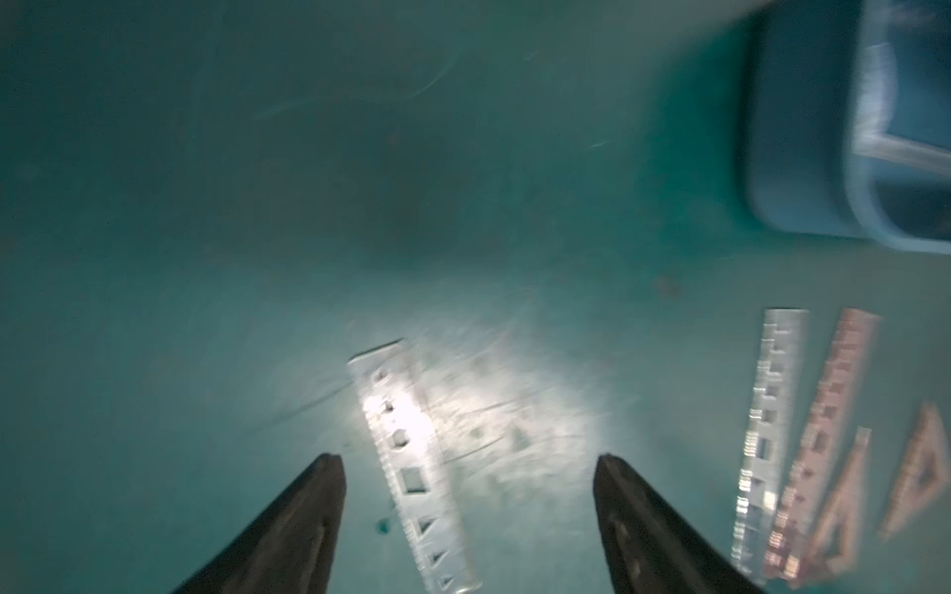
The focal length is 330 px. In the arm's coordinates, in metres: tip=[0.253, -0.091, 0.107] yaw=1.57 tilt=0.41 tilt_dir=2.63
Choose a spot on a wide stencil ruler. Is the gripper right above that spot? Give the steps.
Wide stencil ruler: pixel (381, 370)
Where the gripper would land: (434, 362)
Offset right in the image ≈ -0.029 m
Offset up in the image ≈ -0.002 m
Image right, in the arm's axes = (cos(yaw), sin(yaw)) = (cos(1.57), sin(1.57)) = (0.001, 1.000)
Image up, in the arm's axes = (-sin(yaw), cos(yaw)) = (-1.000, 0.001)
Move = offset right × image right + offset up × image up = -0.029 × (0.001, 1.000) + (-0.002) × (-1.000, 0.001) = (0.002, -0.029) m
Target = tip + move = (0.253, -0.091) + (0.002, -0.029) = (0.255, -0.120) m
Length of the move = √(0.002² + (-0.029)²) = 0.029 m
Lined up (within 0.02 m)? 0.029 ≥ 0.02, so no
